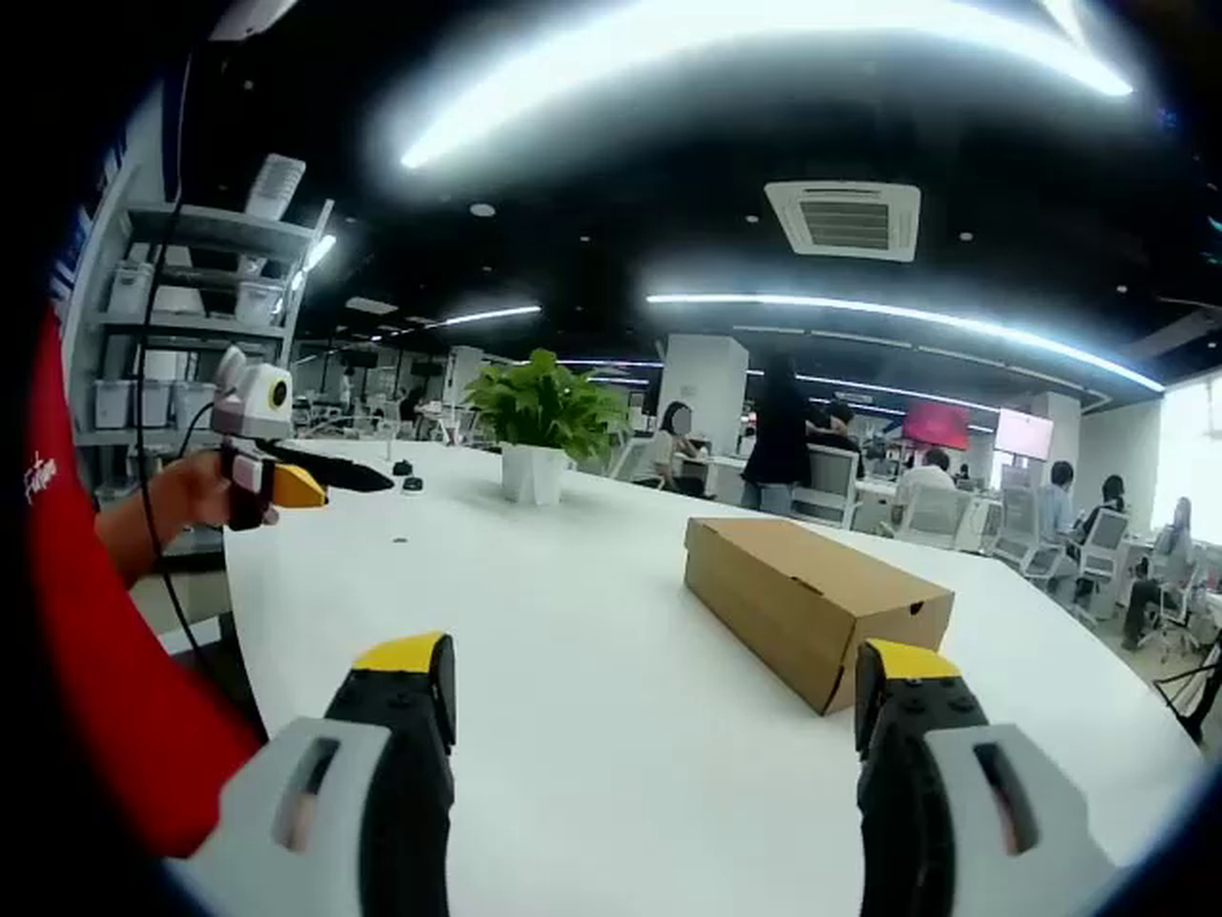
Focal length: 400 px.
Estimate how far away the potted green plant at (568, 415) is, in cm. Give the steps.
Actual span ≈ 27.4 cm
Edge pixels: (500, 443), (617, 395)
Span in the image = √((617 - 500)² + (443 - 395)²) = 126 px
Depth = focal length · actual span / span in the image = 400 · 27.4 / 126 = 87.0 cm
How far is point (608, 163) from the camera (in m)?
2.046
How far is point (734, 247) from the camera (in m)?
2.934
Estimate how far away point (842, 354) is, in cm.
469.8
